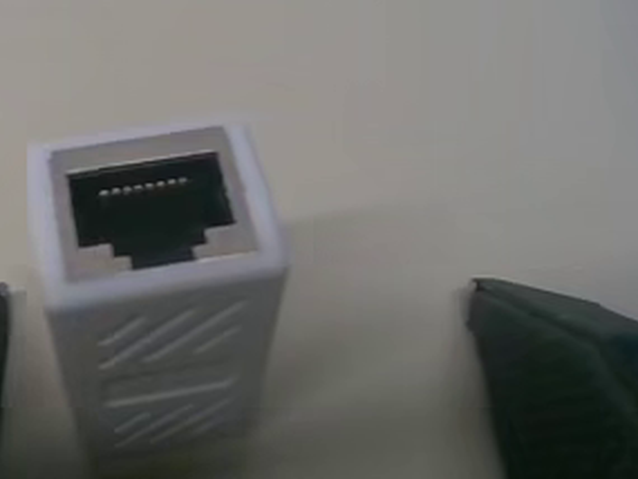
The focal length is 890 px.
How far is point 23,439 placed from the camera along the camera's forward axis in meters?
0.09

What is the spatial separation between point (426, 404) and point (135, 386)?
0.04 meters

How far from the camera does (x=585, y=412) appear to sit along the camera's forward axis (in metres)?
0.08

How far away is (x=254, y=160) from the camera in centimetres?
8.2

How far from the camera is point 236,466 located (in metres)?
0.10

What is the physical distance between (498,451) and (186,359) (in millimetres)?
36

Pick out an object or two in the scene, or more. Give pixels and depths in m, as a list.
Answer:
- white coupler (160, 283): 0.074 m

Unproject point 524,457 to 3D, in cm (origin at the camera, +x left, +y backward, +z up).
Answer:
(-1.9, -8.9, -2.1)

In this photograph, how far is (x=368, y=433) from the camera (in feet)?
0.32

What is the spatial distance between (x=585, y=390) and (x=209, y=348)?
3.3 centimetres

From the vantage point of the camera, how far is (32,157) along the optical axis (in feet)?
0.26

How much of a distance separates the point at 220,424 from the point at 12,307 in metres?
0.03

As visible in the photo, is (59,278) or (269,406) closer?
(59,278)

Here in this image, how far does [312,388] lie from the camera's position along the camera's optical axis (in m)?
0.10

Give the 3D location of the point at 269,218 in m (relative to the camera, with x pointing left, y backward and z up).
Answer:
(0.005, -0.079, 0.002)

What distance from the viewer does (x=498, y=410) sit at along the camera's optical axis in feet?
0.32
